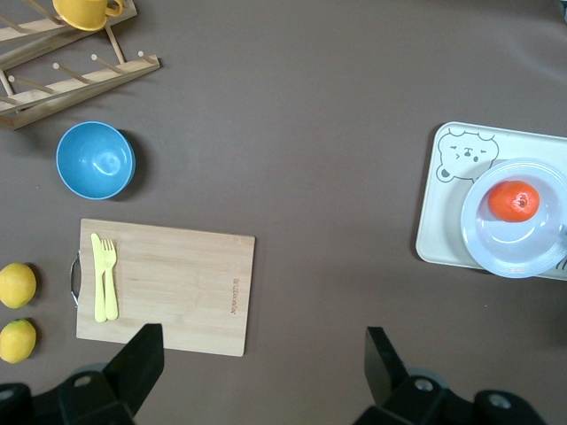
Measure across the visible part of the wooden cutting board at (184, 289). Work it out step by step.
Real size ≈ 32.7 cm
Edge pixels: (81, 278), (249, 296)
Size in pixels = √((249 - 81)² + (296 - 278)²) = 169 px
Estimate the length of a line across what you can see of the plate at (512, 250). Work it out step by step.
Real size ≈ 22.0 cm
Edge pixels: (513, 159), (513, 277)
Size in pixels = 277 - 159 = 118 px
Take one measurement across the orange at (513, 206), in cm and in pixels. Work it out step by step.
Real size ≈ 7.4 cm
Edge pixels: (513, 181), (513, 221)
Size in pixels = 221 - 181 = 40 px
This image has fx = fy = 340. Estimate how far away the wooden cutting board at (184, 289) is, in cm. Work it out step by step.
Depth = focal length · real size / size in pixels = 340 · 32.7 / 169 = 65.8 cm
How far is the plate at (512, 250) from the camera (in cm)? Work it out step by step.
Depth = focal length · real size / size in pixels = 340 · 22.0 / 118 = 63.4 cm
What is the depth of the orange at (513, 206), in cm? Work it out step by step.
Depth = focal length · real size / size in pixels = 340 · 7.4 / 40 = 62.9 cm
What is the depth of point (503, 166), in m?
0.628
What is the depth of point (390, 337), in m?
0.676
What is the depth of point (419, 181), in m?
0.646
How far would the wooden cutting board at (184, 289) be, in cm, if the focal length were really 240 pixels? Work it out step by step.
Depth = focal length · real size / size in pixels = 240 · 32.7 / 169 = 46.4 cm
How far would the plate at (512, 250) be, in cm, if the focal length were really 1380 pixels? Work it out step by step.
Depth = focal length · real size / size in pixels = 1380 · 22.0 / 118 = 257.3 cm
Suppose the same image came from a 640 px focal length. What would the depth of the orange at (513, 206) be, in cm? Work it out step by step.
Depth = focal length · real size / size in pixels = 640 · 7.4 / 40 = 118.4 cm
